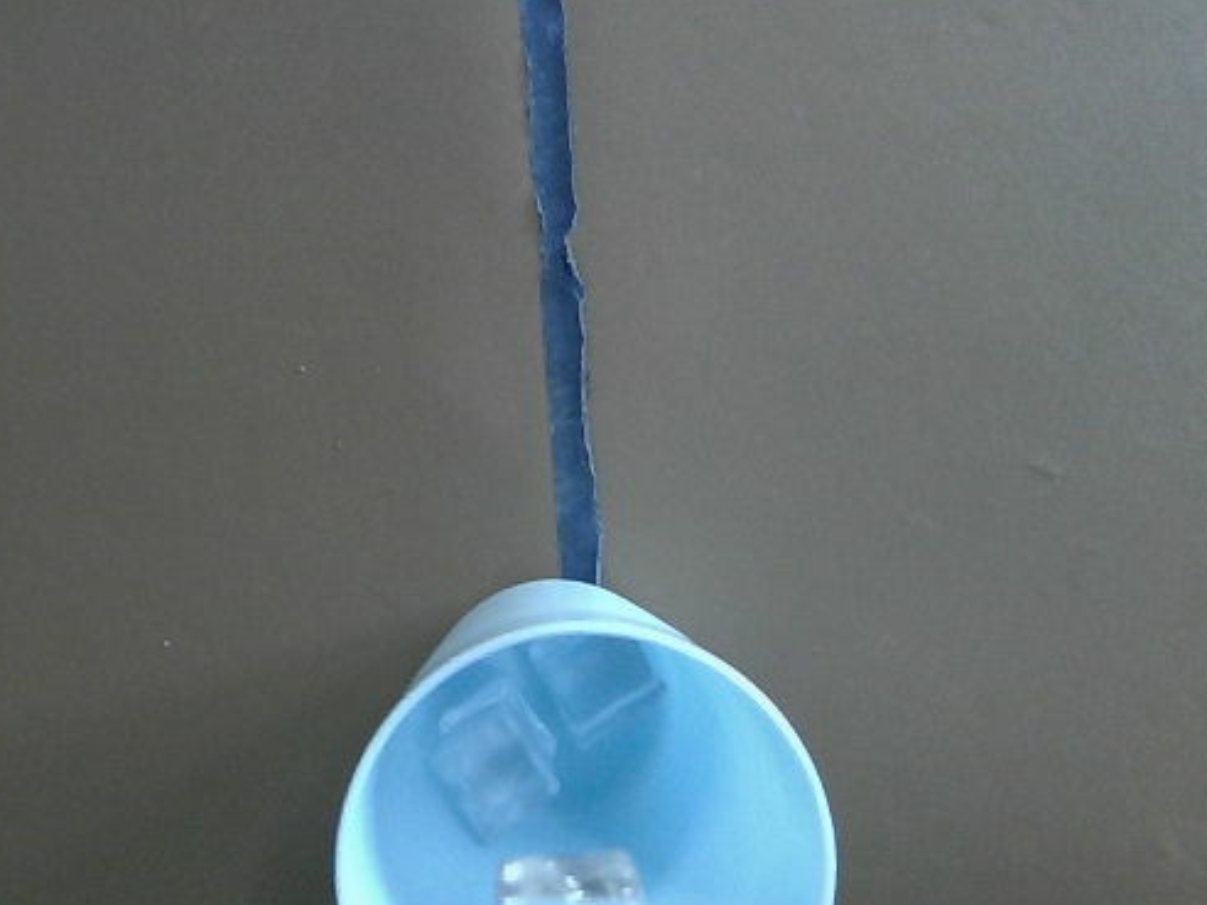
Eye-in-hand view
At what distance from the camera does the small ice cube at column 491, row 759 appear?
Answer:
around 252 millimetres
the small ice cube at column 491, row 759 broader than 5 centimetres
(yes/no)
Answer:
no
